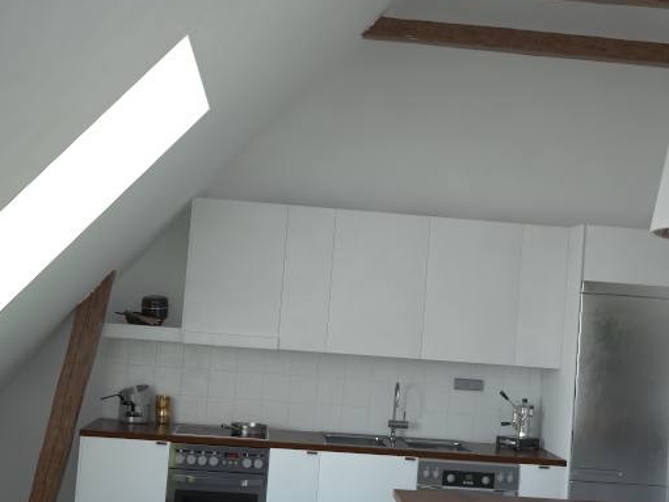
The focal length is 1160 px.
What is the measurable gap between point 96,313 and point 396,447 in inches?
78.0

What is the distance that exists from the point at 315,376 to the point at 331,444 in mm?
808

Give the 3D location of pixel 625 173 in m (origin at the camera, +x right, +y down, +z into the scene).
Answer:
(1.99, -0.53, 7.92)

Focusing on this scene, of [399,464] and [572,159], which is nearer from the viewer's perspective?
[399,464]

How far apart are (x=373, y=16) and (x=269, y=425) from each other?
8.97ft

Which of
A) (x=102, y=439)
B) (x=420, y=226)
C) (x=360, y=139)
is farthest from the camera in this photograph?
(x=360, y=139)

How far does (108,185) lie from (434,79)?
3240 mm

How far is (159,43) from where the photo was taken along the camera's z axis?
3.68 m

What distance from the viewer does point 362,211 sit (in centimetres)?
733

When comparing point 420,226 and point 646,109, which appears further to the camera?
point 646,109

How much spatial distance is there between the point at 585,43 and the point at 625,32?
627mm

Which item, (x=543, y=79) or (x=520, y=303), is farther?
(x=543, y=79)

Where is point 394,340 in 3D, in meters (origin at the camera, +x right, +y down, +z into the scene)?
(0.38, 0.56, 7.30)

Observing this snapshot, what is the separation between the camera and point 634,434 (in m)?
7.04

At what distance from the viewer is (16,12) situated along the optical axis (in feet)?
8.29

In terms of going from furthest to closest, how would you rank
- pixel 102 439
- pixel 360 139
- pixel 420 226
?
pixel 360 139
pixel 420 226
pixel 102 439

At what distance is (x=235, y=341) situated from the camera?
7230mm

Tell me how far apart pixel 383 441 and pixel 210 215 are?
1.83 meters

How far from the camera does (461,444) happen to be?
7627 millimetres

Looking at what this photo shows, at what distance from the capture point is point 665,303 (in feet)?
23.3

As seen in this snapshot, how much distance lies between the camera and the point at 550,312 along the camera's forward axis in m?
7.37

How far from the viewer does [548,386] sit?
763 centimetres

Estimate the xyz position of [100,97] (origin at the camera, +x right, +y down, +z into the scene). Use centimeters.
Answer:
(-73, -48, 364)
